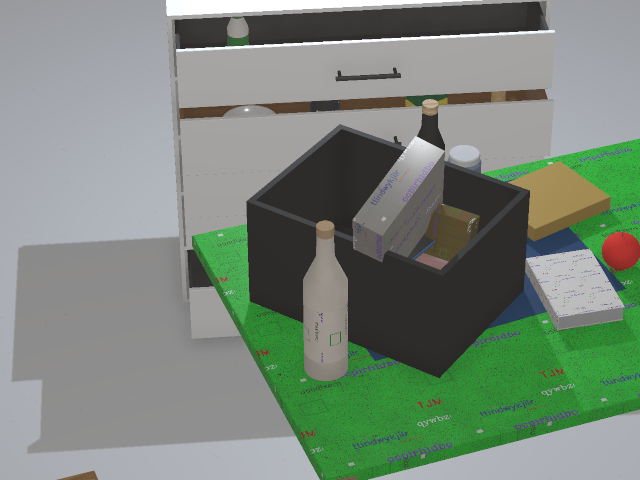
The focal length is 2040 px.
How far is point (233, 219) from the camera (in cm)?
496.7
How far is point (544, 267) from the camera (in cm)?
373.4
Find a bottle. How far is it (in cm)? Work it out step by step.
Location: (325, 311)
Opposite edges: (303, 301), (347, 301)
Span in pixels = 347 - 303 = 44 px
Physical span ≈ 7.4 cm
Distance = focal length * physical span / span in pixels = 2040 * 7.4 / 44 = 343.1 cm
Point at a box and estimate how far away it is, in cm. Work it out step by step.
Location: (402, 203)
Opposite edges: (367, 255), (443, 150)
Span in pixels = sqrt((443 - 367)^2 + (255 - 150)^2) = 130 px
Physical span ≈ 22.0 cm
Distance = focal length * physical span / span in pixels = 2040 * 22.0 / 130 = 345.2 cm
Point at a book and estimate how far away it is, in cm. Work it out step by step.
Location: (574, 289)
Opposite edges: (538, 294), (610, 283)
Span in pixels = sqrt((610 - 538)^2 + (294 - 283)^2) = 73 px
Physical span ≈ 13.2 cm
Distance = focal length * physical span / span in pixels = 2040 * 13.2 / 73 = 368.9 cm
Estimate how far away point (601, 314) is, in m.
3.64
